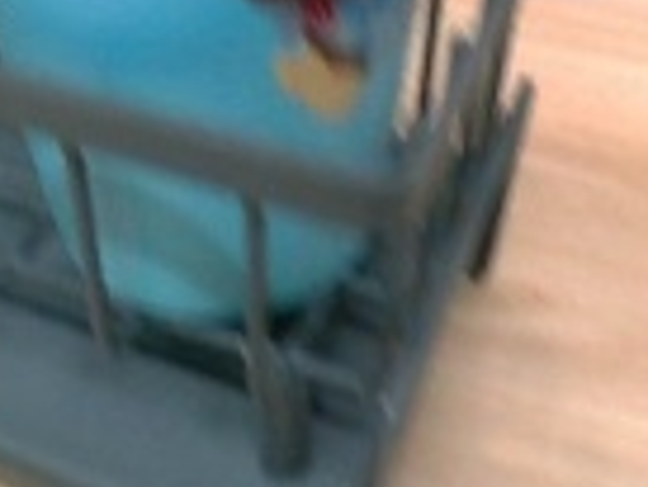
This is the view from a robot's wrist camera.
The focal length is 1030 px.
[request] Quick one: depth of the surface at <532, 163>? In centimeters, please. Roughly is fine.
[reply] 28 centimeters
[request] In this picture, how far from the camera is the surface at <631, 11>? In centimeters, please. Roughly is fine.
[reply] 34 centimeters
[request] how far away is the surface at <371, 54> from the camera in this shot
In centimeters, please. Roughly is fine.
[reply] 14 centimeters
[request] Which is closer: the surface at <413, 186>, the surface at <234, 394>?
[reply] the surface at <413, 186>
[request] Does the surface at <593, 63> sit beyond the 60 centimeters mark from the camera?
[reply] no
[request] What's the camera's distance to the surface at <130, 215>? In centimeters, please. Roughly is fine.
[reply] 16 centimeters
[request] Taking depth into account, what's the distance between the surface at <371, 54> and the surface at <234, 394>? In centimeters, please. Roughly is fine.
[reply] 8 centimeters
